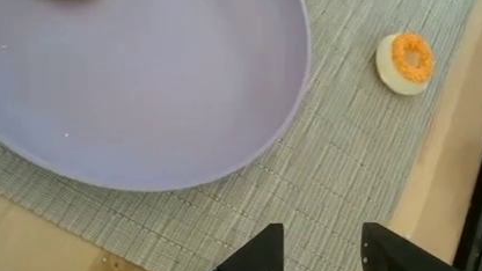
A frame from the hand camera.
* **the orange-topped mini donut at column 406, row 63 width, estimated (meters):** 0.04
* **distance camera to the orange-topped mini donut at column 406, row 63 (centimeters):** 27
